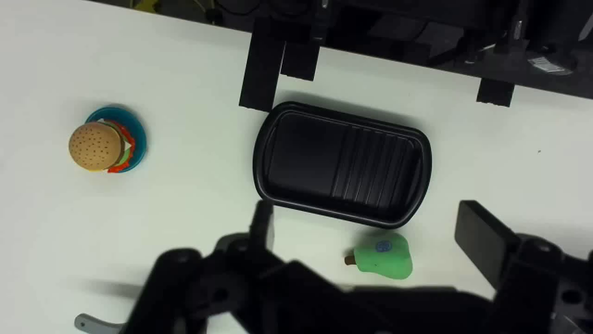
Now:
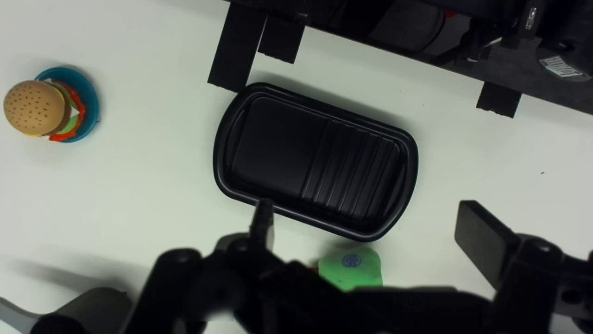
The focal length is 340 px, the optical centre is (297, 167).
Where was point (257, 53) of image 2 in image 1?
[280, 74]
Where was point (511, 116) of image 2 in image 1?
[508, 105]
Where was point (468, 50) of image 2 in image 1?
[465, 55]
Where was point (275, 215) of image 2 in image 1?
[310, 214]
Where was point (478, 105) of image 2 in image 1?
[477, 99]
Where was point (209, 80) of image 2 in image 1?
[240, 104]
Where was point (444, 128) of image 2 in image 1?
[450, 122]
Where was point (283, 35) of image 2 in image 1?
[301, 56]
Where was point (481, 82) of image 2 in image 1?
[478, 79]
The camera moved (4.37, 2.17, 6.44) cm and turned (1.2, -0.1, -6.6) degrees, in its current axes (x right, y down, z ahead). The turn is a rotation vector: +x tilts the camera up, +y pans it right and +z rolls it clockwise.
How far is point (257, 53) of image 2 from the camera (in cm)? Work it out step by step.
Match in image 1: (280, 74)
Lens distortion: small
Corrected for the turn = (280, 74) rotated by (-1.2, 0.1, 6.6) degrees = (291, 80)
Parallax in x = 291 − 257 = 34 px
Pixels from centre = 291 − 297 = -6 px
Depth = (focal length × move right − pixels from centre × move ahead) ÷ parallax = (340 × 4.37 − (-6) × 6.44) ÷ 34 = (1485.8 − (-38.64)) ÷ 34 = 1524.44 ÷ 34 = 44.8 cm
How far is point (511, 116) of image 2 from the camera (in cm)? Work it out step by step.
Match in image 1: (508, 105)
Lens distortion: small
Corrected for the turn = (508, 105) rotated by (-1.2, 0.1, 6.6) degrees = (514, 137)
Parallax in y = 137 − 116 = 21 px
Pixels from centre = 137 − 167 = -30 px
Depth = (focal length × move down − pixels from centre × move ahead) ÷ parallax = (340 × 2.17 − (-30) × 6.44) ÷ 21 = (737.8 − (-193.2)) ÷ 21 = 931 ÷ 21 = 44.3 cm
